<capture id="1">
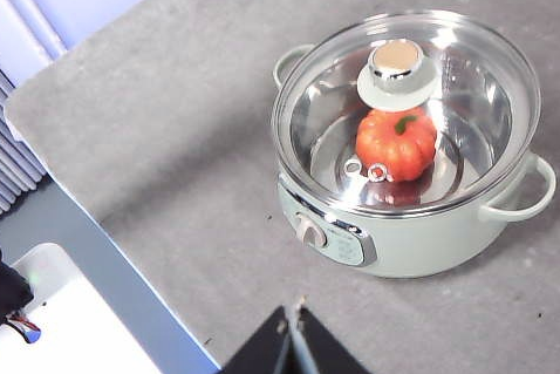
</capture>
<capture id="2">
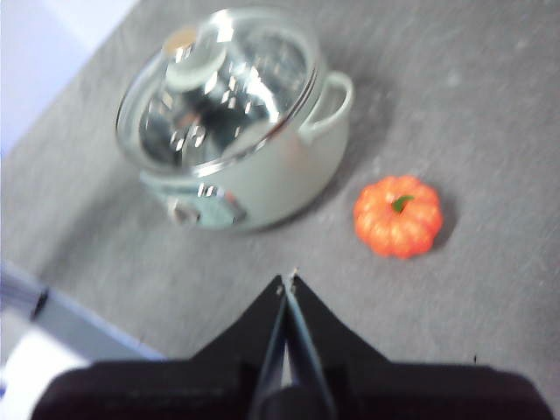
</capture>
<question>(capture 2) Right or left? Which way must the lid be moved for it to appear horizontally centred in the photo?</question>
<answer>right</answer>
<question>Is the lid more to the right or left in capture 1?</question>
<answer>right</answer>
